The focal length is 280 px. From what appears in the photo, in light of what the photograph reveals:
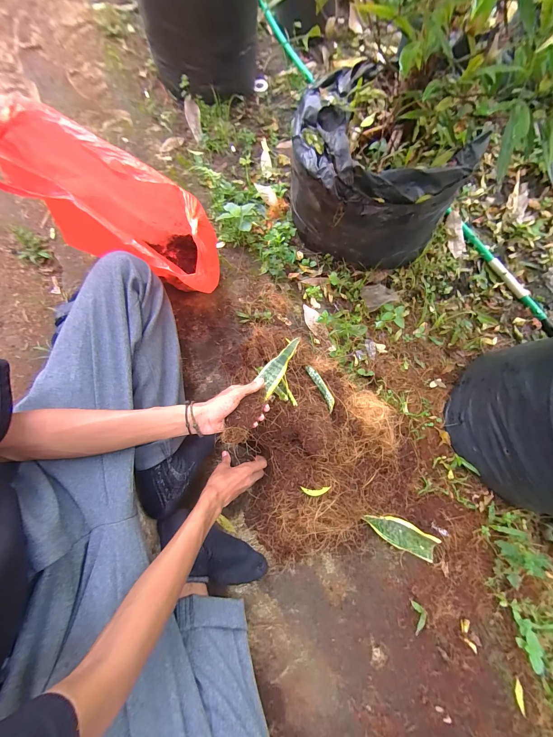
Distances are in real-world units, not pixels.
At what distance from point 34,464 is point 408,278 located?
0.855m

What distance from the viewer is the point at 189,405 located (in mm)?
421

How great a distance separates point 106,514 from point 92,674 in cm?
17.1

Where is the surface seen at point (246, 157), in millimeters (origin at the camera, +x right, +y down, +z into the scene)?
(-86, -614, 804)

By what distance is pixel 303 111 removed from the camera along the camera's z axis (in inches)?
22.23

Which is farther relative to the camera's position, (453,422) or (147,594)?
(453,422)

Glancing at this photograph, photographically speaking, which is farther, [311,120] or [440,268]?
[440,268]

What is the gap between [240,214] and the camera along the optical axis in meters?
0.657

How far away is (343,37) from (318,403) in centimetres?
149.0

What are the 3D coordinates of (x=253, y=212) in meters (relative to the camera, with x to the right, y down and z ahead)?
(-0.063, -0.423, 0.745)

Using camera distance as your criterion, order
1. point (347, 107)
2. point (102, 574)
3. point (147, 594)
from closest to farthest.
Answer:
point (147, 594), point (102, 574), point (347, 107)

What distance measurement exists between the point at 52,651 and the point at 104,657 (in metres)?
0.130

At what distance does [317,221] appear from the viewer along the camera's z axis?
2.085 feet

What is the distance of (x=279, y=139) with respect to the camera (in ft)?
2.859

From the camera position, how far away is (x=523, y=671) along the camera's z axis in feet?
1.678

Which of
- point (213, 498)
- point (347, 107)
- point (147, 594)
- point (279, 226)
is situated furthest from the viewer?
point (279, 226)

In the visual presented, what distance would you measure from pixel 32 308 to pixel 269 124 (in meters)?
0.868

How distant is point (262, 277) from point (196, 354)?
0.255 meters

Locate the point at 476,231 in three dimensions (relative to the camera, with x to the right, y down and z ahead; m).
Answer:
(0.579, -0.395, 0.797)

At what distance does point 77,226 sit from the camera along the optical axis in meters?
0.465

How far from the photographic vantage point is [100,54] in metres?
0.927

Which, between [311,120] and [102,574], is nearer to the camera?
[102,574]

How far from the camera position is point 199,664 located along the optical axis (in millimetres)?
364
